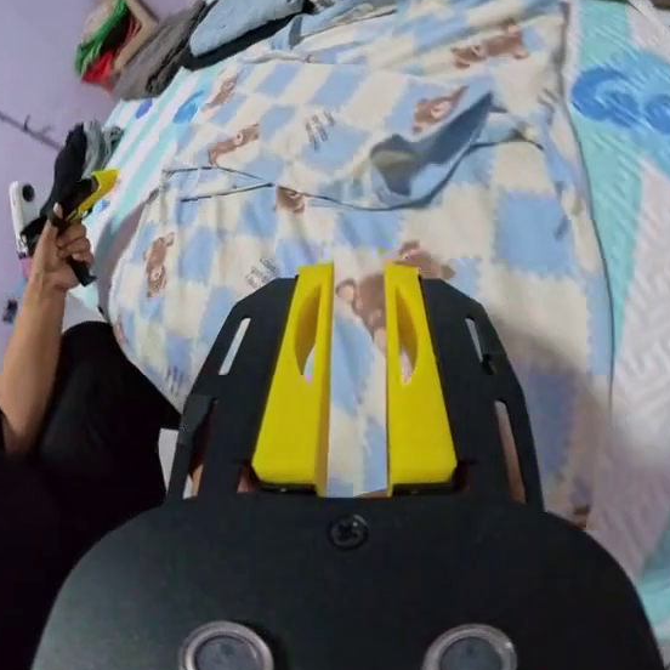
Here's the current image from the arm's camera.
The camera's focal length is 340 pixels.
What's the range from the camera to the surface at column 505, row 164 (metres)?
0.231 m

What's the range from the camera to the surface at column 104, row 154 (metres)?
0.655 m

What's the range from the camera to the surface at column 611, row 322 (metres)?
0.179 m

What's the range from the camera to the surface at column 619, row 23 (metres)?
0.182 m

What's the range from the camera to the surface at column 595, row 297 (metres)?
0.182 m

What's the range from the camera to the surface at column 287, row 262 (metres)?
0.316 m

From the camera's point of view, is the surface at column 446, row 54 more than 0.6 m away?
no

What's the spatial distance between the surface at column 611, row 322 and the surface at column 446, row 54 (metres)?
0.312 m

